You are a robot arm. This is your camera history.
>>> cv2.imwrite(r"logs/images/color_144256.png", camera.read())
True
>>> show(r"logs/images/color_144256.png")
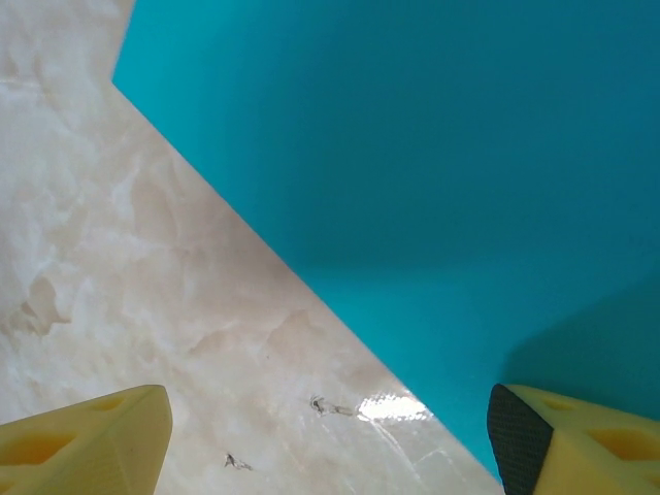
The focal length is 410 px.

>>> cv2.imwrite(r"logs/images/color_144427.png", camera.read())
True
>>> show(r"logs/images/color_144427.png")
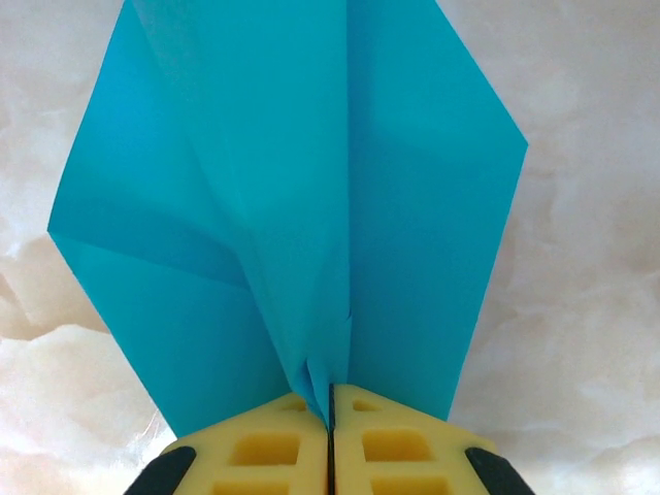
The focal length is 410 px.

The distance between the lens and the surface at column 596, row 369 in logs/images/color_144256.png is 9 centimeters.
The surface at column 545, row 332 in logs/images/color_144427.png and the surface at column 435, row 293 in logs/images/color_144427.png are 3 centimeters apart.
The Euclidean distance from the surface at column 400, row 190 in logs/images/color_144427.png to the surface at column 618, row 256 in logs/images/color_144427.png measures 6 centimeters.
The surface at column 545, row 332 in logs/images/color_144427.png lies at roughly 10 centimeters from the camera.
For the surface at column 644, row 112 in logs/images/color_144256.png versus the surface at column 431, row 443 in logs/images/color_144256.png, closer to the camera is the surface at column 644, row 112 in logs/images/color_144256.png.
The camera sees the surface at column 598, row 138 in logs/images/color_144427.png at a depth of 10 centimeters.
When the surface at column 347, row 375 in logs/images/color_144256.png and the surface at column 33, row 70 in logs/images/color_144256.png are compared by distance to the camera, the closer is the surface at column 347, row 375 in logs/images/color_144256.png.
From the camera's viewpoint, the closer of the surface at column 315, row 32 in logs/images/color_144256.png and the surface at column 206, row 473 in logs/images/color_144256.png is the surface at column 315, row 32 in logs/images/color_144256.png.
